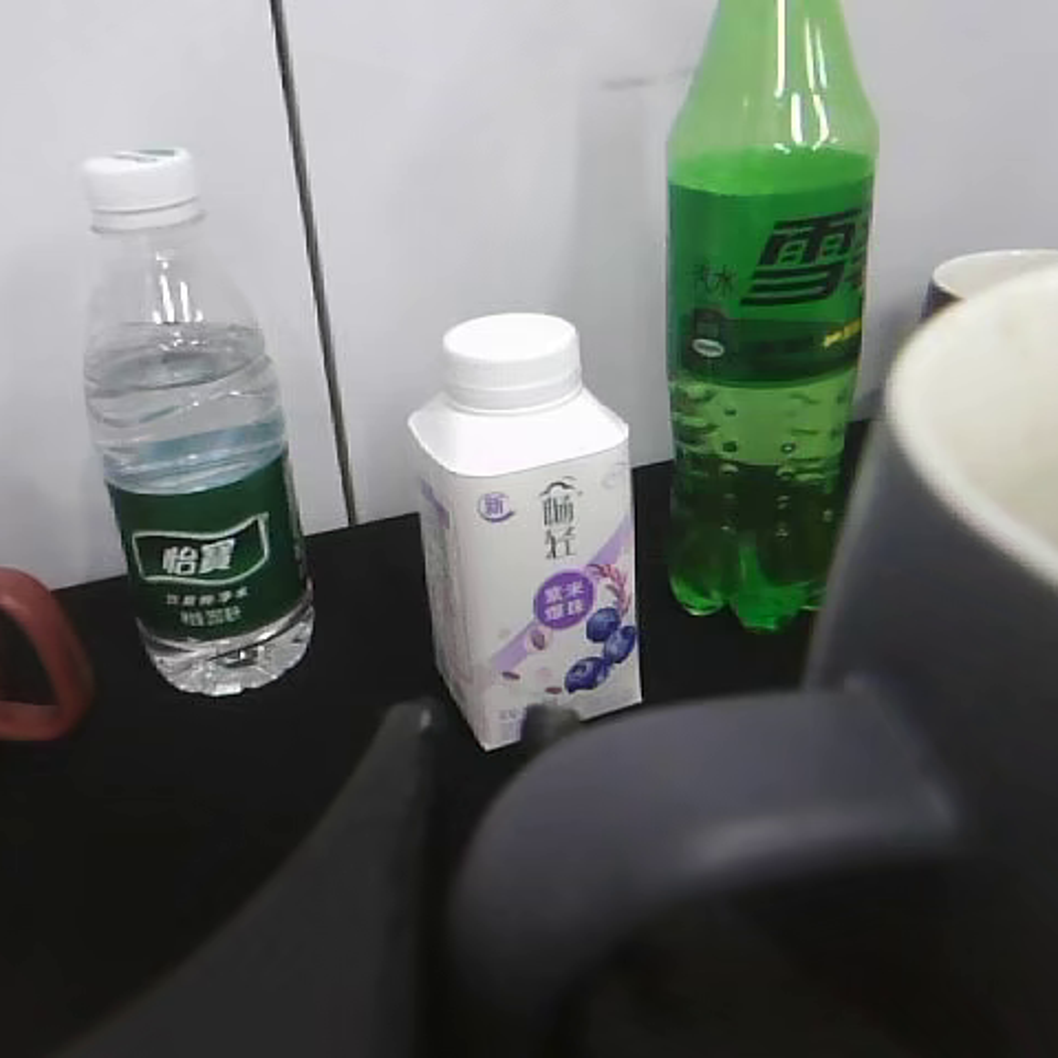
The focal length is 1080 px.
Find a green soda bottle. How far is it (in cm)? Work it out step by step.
Location: (772, 153)
Endpoints: (668, 315), (860, 315)
Size in pixels = 860 − 668 = 192 px
Real size ≈ 5.5 cm
Depth = focal length × real size ÷ size in pixels = 1080 × 5.5 ÷ 192 = 30.9 cm
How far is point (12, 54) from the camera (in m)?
0.34
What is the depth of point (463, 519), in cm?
29.1
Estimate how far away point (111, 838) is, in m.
0.30
